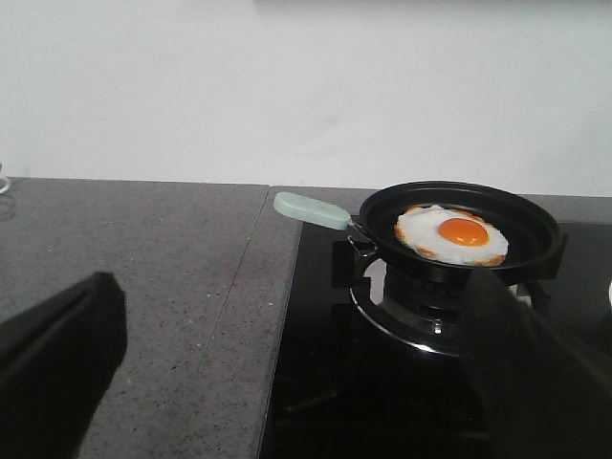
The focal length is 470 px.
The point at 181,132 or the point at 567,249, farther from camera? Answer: the point at 181,132
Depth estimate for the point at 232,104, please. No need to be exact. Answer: 26 inches
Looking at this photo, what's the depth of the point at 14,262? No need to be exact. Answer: 20 inches
